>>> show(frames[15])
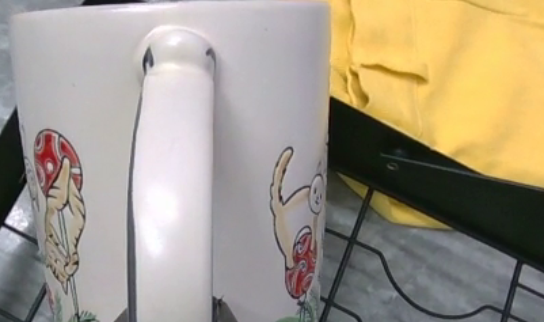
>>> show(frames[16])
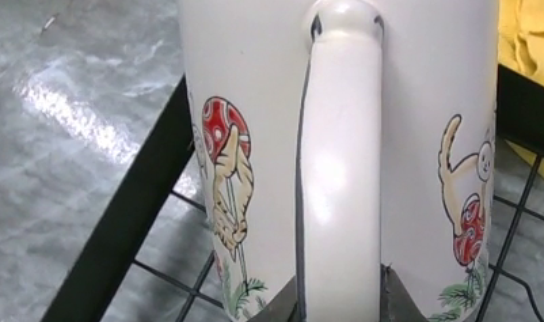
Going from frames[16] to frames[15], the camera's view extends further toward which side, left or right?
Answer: Right
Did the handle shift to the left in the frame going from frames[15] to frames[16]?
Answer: No
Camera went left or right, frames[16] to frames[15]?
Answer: Right
